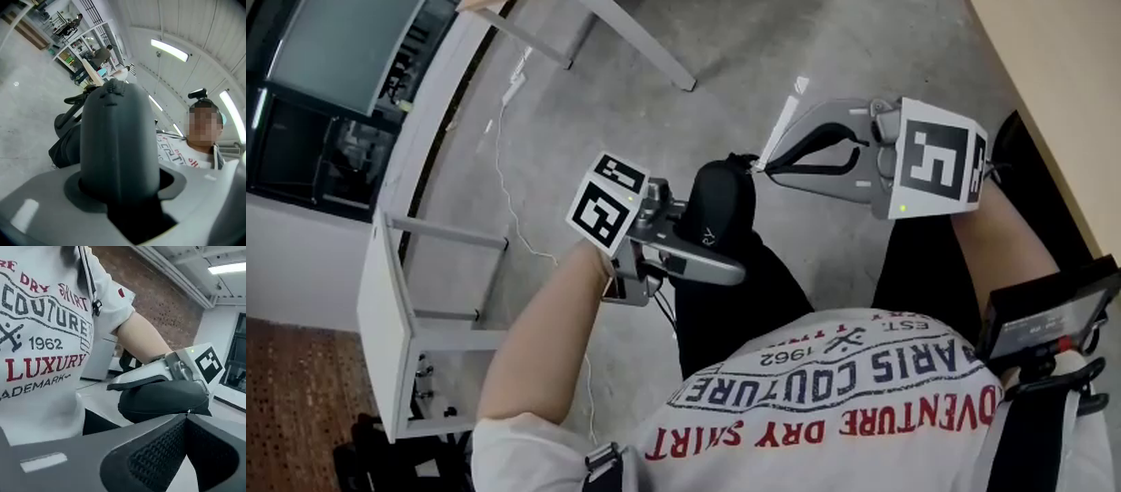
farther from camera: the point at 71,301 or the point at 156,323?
the point at 156,323
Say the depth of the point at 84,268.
~0.246 meters
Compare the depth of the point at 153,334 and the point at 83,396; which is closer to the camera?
the point at 153,334
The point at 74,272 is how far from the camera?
~0.242 meters
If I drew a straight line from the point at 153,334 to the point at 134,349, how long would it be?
~0.061 meters
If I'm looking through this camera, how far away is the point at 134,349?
~0.350 meters
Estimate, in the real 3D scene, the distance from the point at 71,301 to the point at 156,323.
~2.930 meters
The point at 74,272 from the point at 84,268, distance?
~0.022 meters
